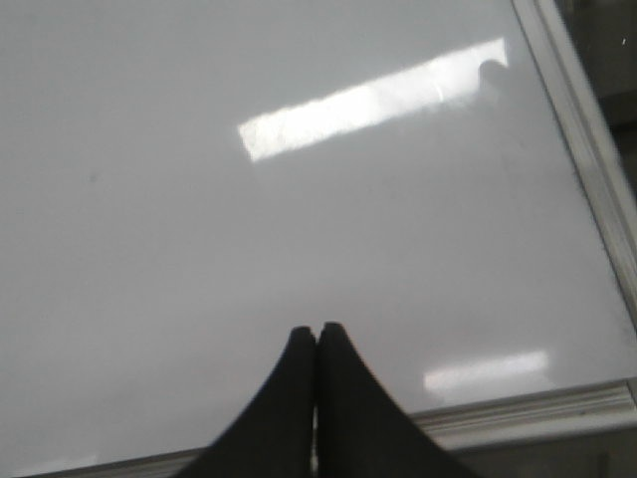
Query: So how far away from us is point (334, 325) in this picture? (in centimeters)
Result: roughly 11.2 centimetres
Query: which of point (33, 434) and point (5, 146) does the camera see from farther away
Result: point (5, 146)
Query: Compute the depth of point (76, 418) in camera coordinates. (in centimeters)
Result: roughly 24.1 centimetres
